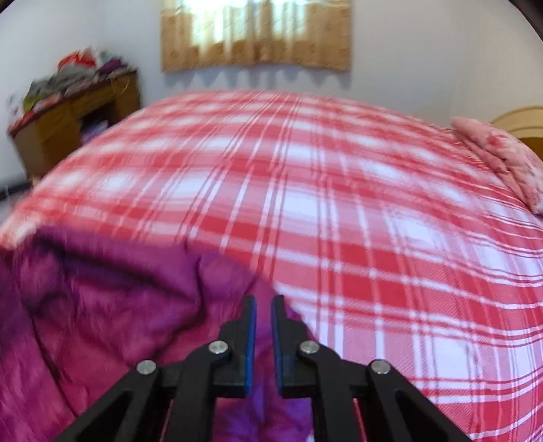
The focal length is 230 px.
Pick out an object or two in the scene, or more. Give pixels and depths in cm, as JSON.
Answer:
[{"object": "jacket", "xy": [97, 326], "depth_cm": 14.0}]

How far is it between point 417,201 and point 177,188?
392 millimetres

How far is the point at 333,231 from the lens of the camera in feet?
0.897

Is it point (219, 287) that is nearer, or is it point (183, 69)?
point (219, 287)

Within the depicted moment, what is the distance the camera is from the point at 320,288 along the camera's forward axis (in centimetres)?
21.0

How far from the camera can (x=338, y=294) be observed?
20.5cm

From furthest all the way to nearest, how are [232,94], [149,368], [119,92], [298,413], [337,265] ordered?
1. [119,92]
2. [232,94]
3. [337,265]
4. [298,413]
5. [149,368]

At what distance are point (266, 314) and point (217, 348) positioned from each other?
8.2 cm

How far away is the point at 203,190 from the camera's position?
1.081ft

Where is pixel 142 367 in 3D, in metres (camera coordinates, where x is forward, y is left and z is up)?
(0.059, 0.044, -0.050)

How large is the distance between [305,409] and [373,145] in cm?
55.2

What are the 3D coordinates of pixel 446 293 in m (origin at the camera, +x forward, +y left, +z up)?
(0.204, -0.207, -0.077)

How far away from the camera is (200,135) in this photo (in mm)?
507

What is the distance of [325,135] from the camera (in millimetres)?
522

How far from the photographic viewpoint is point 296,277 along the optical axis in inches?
8.71

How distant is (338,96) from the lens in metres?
1.610

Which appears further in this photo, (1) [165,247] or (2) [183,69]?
(2) [183,69]

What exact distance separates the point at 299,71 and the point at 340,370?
6.293 ft
